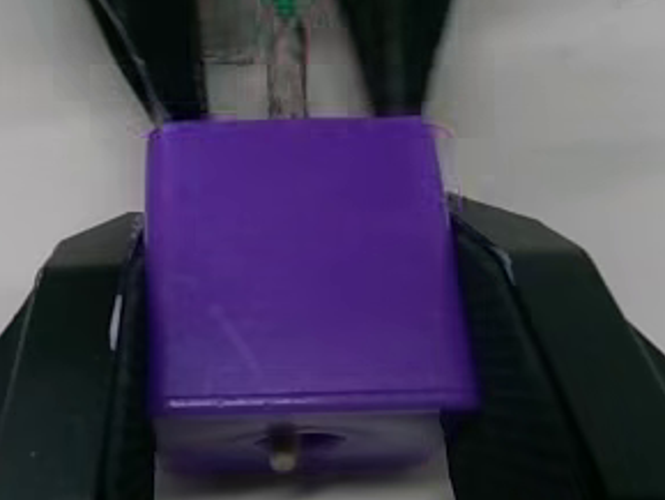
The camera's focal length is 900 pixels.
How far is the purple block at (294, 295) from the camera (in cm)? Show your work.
Real span ≈ 2.7 cm
Opposite edges: (149, 300), (457, 290)
Span in pixels = sqrt((457 - 149)^2 + (300 - 290)^2) = 308 px
Distance = focal length * real span / span in pixels = 900 * 2.7 / 308 = 7.9 cm
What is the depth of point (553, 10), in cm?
11.7
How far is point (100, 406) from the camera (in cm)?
6.3
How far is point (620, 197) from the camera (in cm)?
10.4
